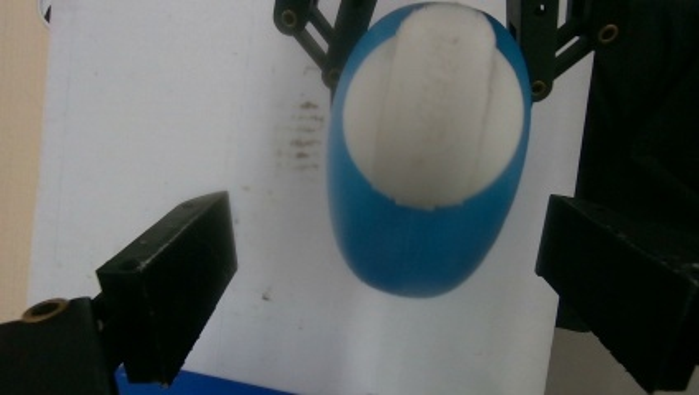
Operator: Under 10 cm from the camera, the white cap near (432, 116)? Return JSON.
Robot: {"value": true}
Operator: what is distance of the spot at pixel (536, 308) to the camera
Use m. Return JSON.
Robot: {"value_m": 0.309}
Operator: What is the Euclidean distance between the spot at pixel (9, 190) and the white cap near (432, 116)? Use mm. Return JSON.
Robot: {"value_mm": 473}
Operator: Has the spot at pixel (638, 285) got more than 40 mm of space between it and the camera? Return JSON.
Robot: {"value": true}
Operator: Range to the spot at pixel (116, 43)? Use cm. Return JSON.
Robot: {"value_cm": 34.2}
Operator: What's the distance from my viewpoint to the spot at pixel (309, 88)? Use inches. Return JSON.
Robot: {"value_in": 12.8}
